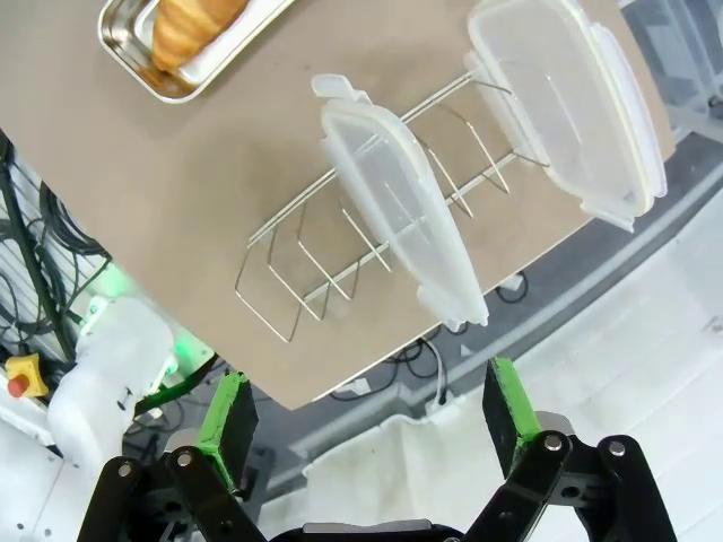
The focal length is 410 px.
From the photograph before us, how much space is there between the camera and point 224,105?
1.119ft

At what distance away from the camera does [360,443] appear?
68.82 inches

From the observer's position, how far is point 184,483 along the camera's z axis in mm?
81

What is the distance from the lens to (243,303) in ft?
1.454

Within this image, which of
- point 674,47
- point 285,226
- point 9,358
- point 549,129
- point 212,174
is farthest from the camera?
point 674,47

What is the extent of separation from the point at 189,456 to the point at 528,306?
1.592 meters

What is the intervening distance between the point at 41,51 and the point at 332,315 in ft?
1.466

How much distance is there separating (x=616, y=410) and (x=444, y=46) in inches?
53.13

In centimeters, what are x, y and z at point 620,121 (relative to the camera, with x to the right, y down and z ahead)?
(16.1, -9.8, 20.8)

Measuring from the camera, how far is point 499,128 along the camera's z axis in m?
0.361

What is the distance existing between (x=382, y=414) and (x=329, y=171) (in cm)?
154.4

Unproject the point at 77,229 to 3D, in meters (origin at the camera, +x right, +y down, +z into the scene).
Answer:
(-0.435, -0.076, 0.522)

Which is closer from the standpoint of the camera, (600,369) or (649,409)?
(649,409)

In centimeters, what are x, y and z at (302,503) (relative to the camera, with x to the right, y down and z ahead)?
(-28.7, 107.4, 176.8)

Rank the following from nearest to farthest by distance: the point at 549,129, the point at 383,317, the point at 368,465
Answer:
the point at 549,129, the point at 383,317, the point at 368,465

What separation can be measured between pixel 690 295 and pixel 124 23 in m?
1.761

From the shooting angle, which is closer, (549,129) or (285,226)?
(549,129)

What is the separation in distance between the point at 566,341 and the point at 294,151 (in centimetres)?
146.8

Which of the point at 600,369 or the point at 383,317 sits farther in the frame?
the point at 600,369

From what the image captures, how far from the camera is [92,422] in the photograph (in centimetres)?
40.6

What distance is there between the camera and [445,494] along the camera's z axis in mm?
1398

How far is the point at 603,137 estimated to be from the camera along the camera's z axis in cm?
23.7

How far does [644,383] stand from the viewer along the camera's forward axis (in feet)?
3.828
